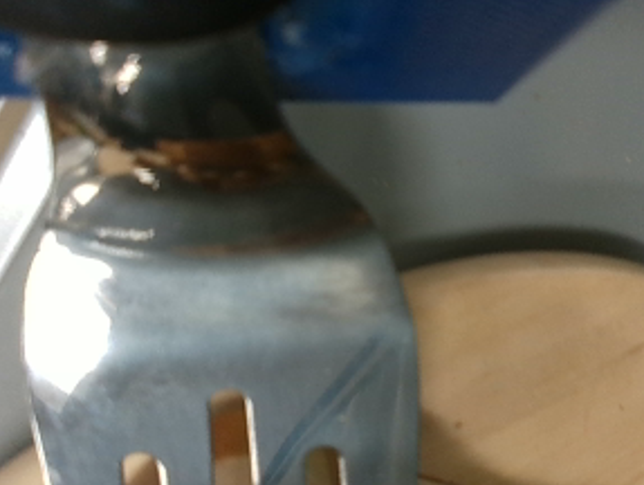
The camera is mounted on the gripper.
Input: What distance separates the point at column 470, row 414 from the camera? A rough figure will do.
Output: 13 cm.
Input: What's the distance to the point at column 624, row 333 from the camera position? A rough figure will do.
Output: 13 cm.
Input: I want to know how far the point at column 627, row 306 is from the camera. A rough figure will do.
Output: 12 cm.
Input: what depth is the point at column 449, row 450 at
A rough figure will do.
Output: 13 cm.
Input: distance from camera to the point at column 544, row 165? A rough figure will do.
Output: 13 cm.
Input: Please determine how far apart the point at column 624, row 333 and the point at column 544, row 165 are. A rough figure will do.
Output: 3 cm.
